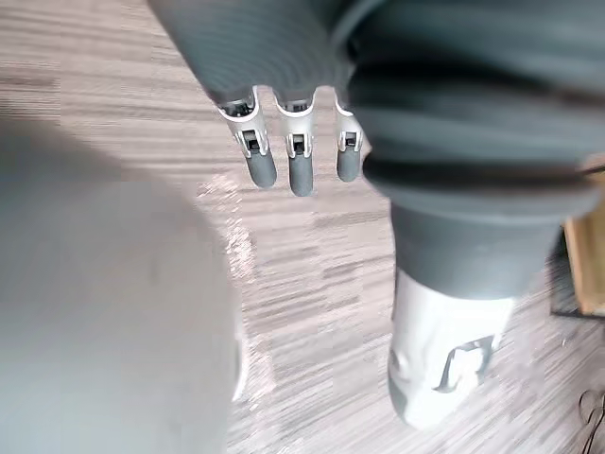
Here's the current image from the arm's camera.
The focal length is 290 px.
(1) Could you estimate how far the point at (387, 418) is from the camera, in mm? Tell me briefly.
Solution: The depth of the point at (387, 418) is 737 mm.
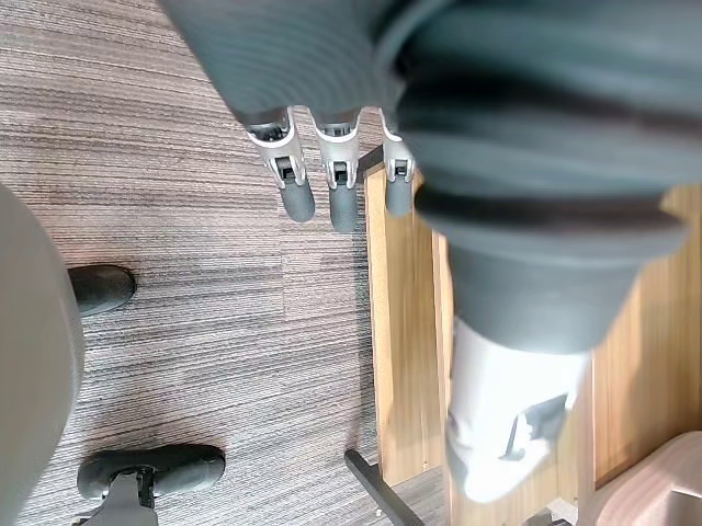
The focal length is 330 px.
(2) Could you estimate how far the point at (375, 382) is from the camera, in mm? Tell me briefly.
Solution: The depth of the point at (375, 382) is 557 mm.
